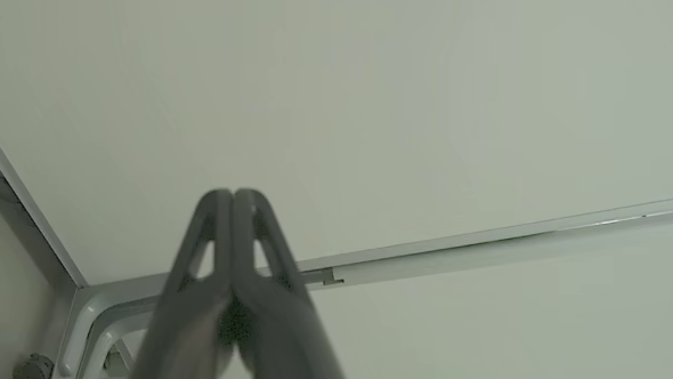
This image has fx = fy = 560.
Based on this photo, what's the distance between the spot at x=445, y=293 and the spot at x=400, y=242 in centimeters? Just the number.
14.1

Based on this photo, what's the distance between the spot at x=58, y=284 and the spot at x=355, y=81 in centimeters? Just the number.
63.2

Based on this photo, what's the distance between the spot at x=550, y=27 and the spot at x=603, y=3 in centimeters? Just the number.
6.3

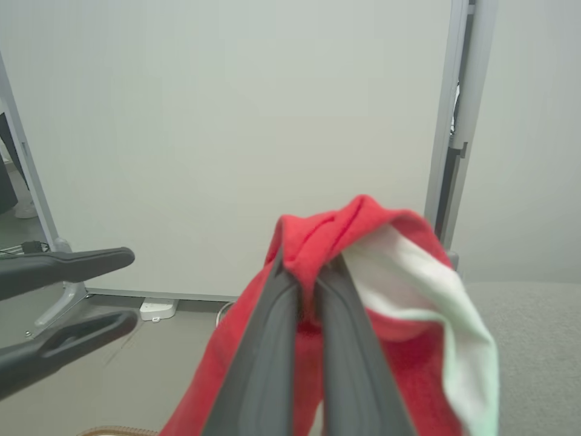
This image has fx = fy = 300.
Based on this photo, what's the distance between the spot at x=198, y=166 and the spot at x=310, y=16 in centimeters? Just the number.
39.4

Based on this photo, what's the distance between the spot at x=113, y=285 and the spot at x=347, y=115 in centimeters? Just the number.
81.0

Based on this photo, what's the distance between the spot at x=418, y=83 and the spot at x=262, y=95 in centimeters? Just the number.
31.4

